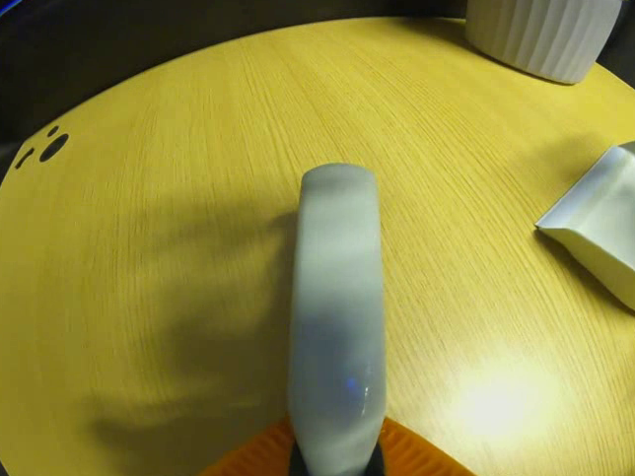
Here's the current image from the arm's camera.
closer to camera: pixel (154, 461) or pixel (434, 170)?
Pixel (154, 461)

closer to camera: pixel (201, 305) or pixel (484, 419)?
Pixel (484, 419)

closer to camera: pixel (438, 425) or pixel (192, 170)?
Pixel (438, 425)

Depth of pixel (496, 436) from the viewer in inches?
Roughly 4.9 inches

